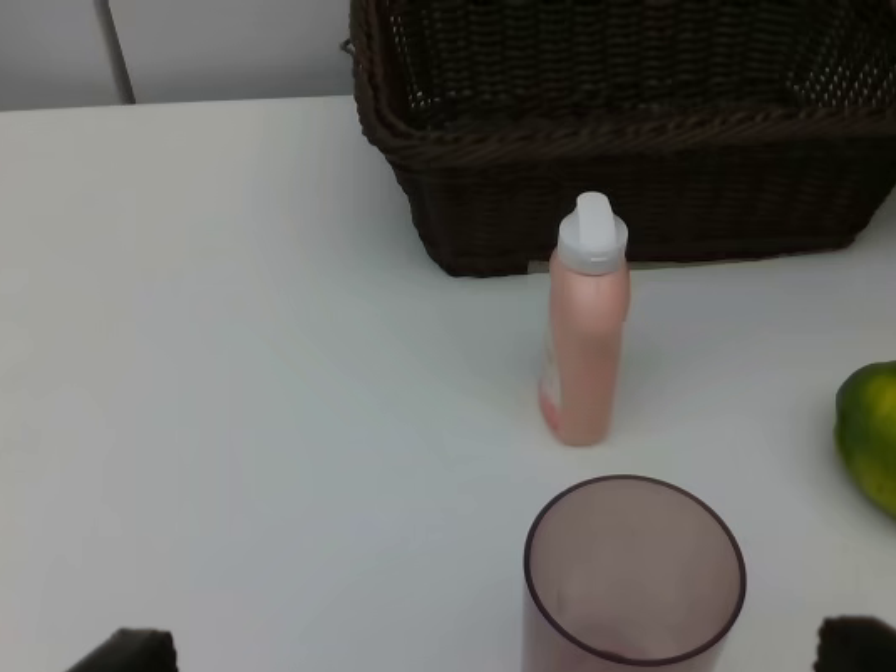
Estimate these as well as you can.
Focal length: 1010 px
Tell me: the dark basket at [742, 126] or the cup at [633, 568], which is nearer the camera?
the cup

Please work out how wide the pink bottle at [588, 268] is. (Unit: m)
approximately 0.031 meters

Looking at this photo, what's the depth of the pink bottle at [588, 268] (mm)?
approximately 407 millimeters

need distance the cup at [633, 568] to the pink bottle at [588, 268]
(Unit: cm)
approximately 12.1 centimeters

